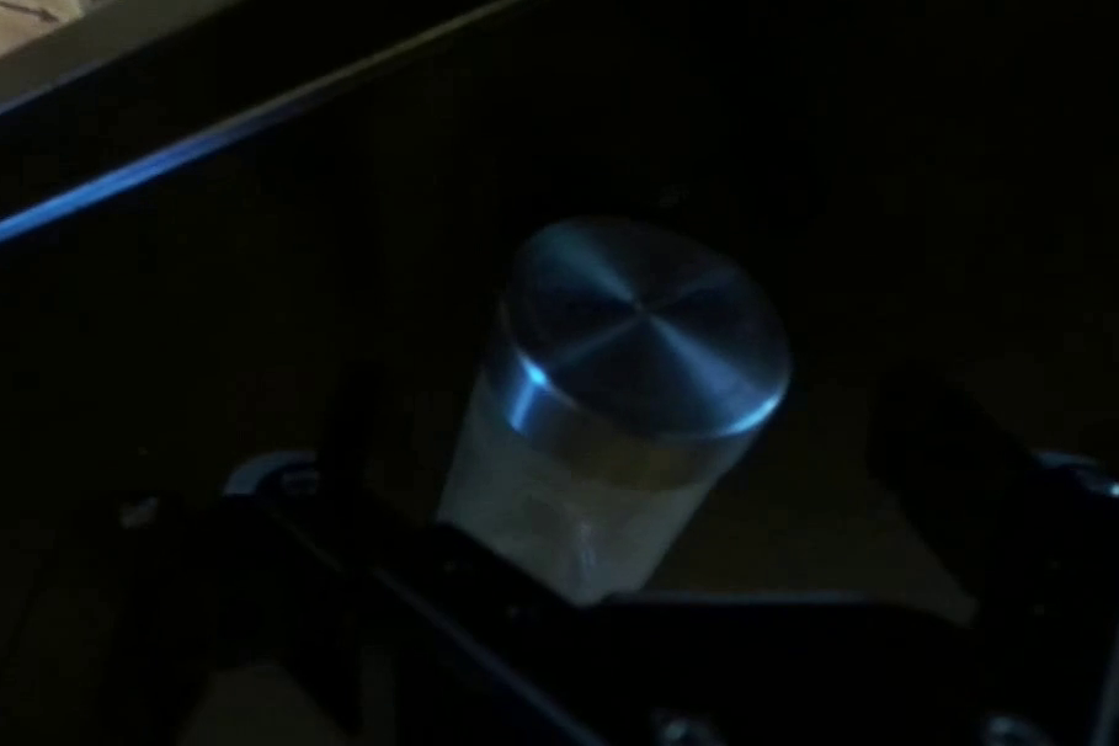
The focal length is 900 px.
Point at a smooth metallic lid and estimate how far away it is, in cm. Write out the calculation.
Position in the image: (641, 356)
Endpoints: (500, 319), (789, 361)
Span in the image = √((789 - 500)² + (361 - 319)²) = 292 px
Real span ≈ 4.4 cm
Depth = focal length · real span / span in the image = 900 · 4.4 / 292 = 13.6 cm
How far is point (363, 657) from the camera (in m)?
0.098
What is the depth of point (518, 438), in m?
0.133
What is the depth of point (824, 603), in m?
0.096
